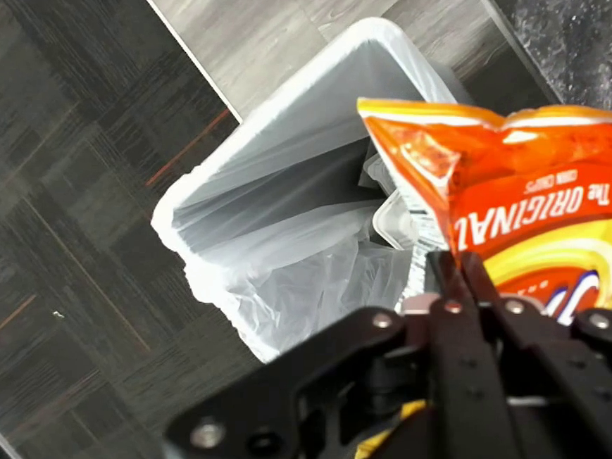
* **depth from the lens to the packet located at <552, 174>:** 0.16 metres.
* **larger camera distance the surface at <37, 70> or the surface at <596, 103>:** The surface at <37, 70>.
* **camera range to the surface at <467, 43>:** 1.11 metres.
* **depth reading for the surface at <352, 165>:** 0.98 metres.
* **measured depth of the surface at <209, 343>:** 1.63 metres.
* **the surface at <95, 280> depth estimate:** 1.70 metres.
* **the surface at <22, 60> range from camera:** 1.54 metres.
